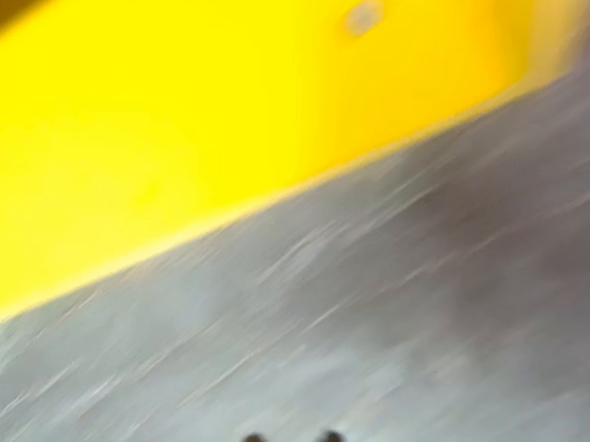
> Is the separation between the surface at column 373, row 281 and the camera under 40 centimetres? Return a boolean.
true
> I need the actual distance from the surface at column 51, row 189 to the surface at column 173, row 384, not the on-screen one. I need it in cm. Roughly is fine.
8 centimetres
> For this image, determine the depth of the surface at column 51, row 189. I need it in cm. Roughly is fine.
19 centimetres
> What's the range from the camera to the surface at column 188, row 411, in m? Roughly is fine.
0.18 metres
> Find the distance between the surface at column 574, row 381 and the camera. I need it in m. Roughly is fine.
0.13 metres
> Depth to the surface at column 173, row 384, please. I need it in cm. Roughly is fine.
18 centimetres
